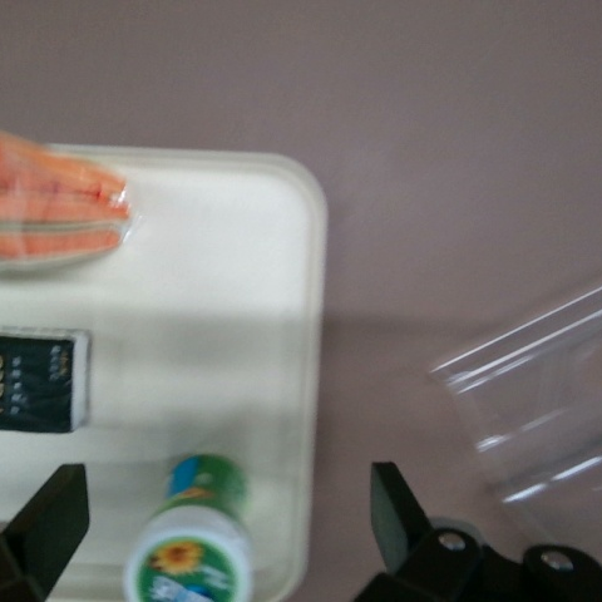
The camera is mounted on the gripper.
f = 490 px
Q1. how much the gripper must go left-right, up-down and front-back for touching the tray at x=284, y=326?
A1. Right 2.1 centimetres, up 2.2 centimetres and forward 13.4 centimetres

